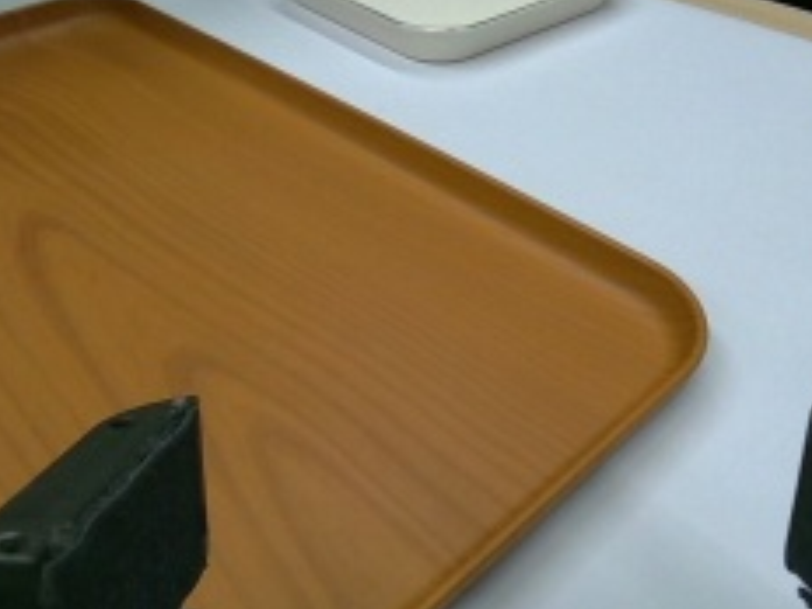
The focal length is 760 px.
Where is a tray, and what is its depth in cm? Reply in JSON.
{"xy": [442, 8], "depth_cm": 41.0}
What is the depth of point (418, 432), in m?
0.20
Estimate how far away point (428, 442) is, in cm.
20.2
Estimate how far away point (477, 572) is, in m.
0.17
